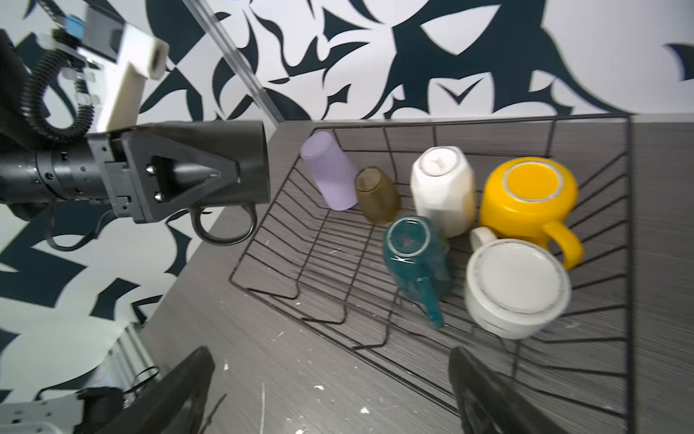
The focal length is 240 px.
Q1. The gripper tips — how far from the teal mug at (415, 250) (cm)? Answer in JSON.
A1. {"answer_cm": 19.4}

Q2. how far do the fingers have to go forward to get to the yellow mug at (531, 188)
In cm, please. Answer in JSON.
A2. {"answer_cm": 17.8}

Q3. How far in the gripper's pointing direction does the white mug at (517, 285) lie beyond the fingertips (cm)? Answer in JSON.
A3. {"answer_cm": 12.0}

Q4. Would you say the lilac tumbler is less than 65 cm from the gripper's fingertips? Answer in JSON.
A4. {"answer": true}

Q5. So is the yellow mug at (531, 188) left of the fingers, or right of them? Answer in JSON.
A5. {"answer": "right"}

